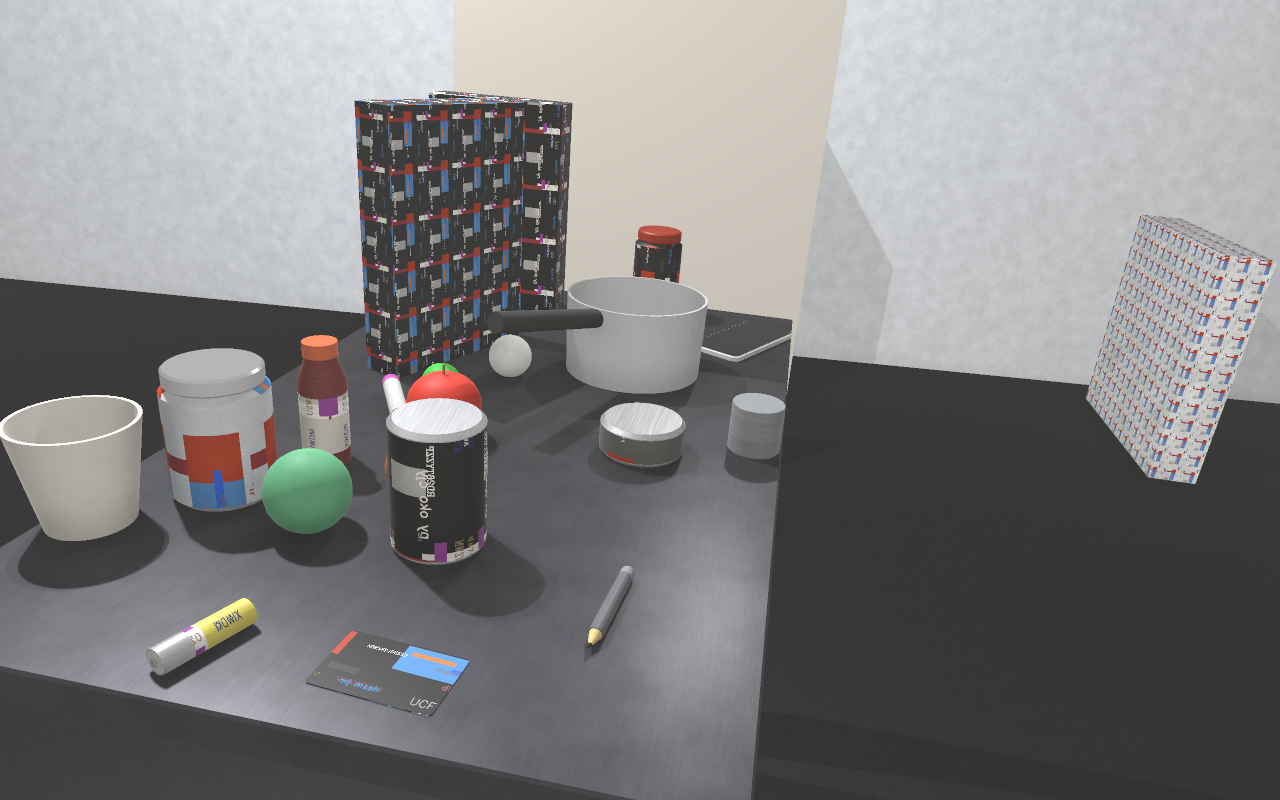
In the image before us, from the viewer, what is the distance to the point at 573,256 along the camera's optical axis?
142.0cm

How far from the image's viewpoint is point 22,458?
2.002 feet

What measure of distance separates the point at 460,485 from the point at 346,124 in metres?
3.60

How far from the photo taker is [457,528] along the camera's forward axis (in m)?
0.65

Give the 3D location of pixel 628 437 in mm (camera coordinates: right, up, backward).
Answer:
(-11, -36, -818)

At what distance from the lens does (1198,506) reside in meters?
2.92

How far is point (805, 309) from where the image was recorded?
3.95m

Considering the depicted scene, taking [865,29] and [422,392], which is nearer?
[422,392]

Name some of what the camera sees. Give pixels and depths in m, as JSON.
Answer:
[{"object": "marker", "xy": [393, 392], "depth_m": 0.905}, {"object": "pen", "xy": [610, 605], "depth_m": 0.609}]

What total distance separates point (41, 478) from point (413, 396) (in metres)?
0.30

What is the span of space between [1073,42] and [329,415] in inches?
143.70

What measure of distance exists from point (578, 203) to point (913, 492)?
1.88 metres

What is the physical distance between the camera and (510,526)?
71.5 cm

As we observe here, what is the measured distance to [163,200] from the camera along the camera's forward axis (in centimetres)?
398.9

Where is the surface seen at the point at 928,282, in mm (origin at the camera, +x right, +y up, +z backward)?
(1290, 526, -3857)

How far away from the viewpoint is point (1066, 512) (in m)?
2.81

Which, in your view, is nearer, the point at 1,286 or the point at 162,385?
the point at 162,385

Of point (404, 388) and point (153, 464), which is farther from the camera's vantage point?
point (404, 388)
